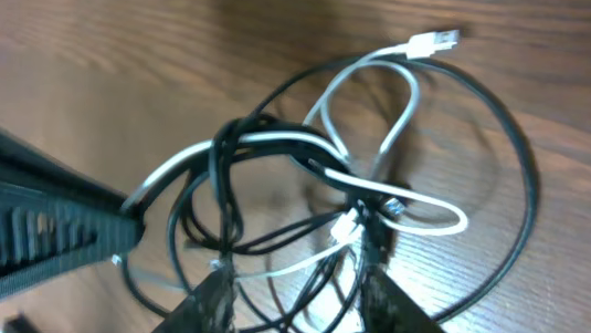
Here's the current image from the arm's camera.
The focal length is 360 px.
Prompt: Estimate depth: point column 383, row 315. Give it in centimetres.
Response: 7.2 centimetres

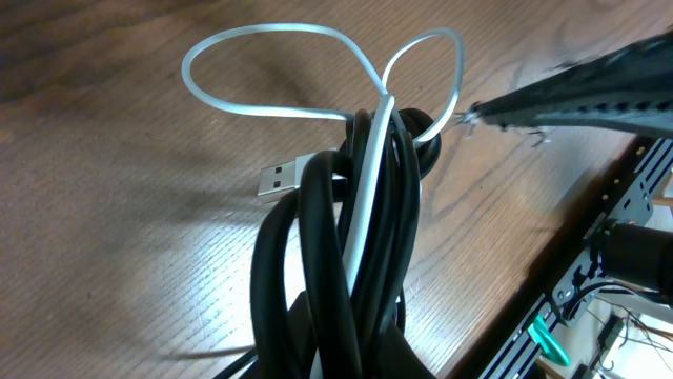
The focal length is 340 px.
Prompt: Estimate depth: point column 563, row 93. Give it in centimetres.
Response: 10.2 centimetres

